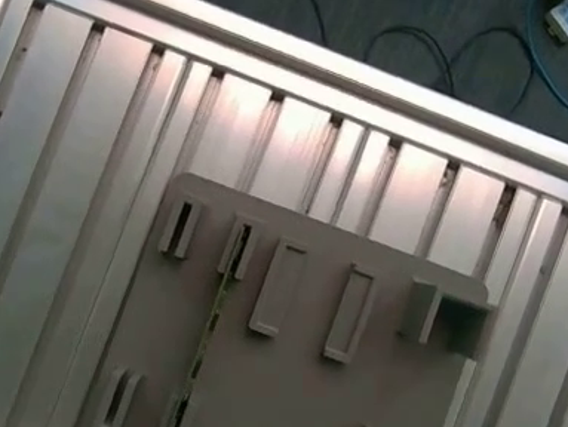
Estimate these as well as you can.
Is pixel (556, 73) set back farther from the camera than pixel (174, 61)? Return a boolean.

true

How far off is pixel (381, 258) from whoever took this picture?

Estimated at 36.3 cm.

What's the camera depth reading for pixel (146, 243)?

35.8 cm, roughly.

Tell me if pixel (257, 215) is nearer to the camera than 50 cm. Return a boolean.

true

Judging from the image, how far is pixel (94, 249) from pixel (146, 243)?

I'd say 3.2 cm.

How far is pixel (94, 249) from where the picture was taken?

Pixel (94, 249) sits about 35.4 cm away.

